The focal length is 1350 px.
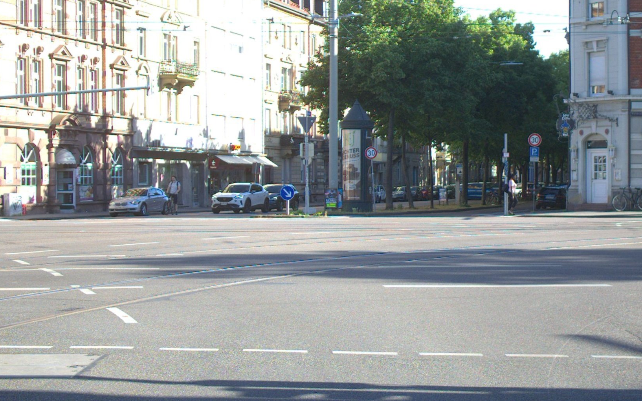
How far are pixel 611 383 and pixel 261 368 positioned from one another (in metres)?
2.53

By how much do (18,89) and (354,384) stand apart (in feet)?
185

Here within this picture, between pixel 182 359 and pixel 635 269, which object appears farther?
pixel 635 269

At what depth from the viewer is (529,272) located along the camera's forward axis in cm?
1919

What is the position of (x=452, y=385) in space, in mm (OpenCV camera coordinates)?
(931, 1303, 9529)

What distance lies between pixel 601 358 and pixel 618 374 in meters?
0.92

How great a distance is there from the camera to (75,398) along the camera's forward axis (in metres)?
8.54

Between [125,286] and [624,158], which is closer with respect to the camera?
[125,286]

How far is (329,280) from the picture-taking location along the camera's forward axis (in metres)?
17.7

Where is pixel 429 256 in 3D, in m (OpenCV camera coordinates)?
(1.81, 0.93, 22.42)

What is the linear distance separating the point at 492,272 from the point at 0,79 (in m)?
42.7

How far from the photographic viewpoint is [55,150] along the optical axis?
6722cm

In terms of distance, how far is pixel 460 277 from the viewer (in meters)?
18.5

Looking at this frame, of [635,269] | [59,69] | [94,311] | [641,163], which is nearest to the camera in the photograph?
[94,311]

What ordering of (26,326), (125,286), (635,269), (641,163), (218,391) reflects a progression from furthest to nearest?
(641,163), (635,269), (125,286), (26,326), (218,391)

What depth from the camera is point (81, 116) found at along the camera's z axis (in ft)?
226

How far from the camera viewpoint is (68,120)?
67.9m

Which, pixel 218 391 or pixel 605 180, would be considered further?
pixel 605 180

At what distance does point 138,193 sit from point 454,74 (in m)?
17.1

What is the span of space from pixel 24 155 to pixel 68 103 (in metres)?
5.23

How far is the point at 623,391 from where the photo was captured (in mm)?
9368

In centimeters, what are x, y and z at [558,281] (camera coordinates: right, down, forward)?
(315, 107, 1785)

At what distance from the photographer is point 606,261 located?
70.3 ft
